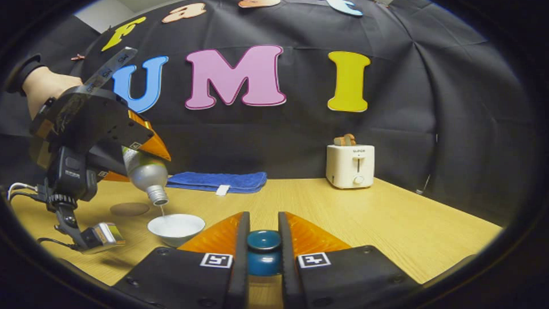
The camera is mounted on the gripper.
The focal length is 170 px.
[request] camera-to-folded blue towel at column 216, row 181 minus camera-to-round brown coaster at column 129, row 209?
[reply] 0.28 metres.
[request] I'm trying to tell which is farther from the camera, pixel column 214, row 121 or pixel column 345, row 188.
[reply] Pixel column 214, row 121.
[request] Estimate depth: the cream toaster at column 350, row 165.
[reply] 0.47 metres.
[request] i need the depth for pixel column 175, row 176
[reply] 0.54 metres.
